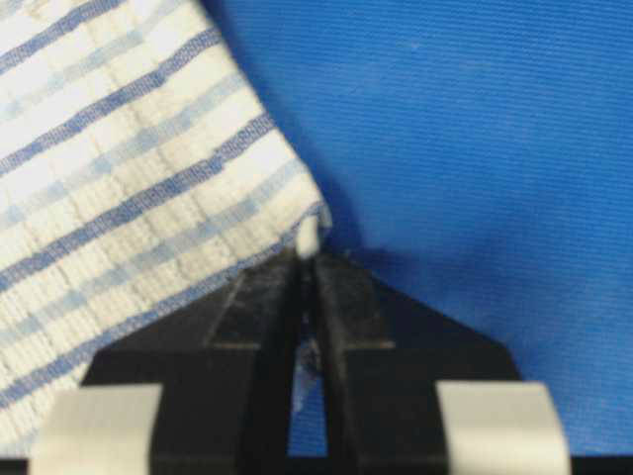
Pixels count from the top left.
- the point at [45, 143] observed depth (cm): 16
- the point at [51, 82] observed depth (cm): 16
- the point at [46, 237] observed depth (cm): 15
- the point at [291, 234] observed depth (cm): 15
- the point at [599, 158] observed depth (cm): 15
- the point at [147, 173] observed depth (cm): 15
